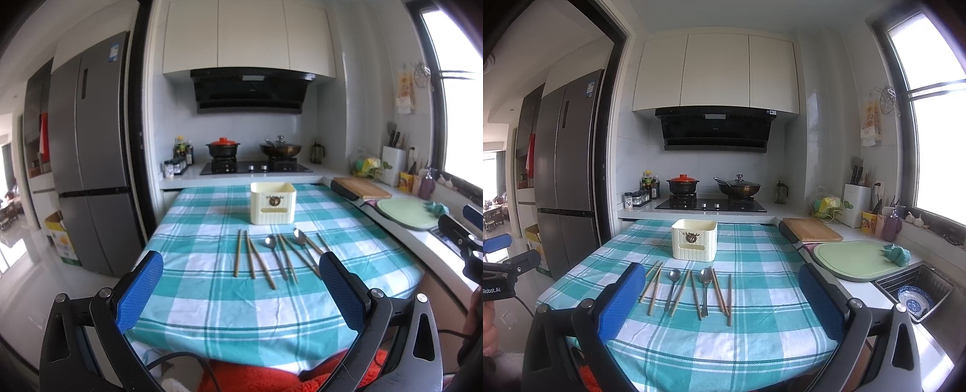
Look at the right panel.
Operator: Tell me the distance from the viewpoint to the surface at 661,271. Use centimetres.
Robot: 58.3 cm
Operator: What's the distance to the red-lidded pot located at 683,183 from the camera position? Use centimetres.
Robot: 132.0 cm
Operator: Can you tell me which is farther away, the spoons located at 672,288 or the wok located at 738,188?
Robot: the wok
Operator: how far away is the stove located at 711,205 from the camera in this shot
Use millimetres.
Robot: 1355 mm
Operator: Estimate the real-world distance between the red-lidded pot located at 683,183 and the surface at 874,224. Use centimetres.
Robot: 128.8 cm
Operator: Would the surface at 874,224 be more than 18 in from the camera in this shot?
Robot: yes
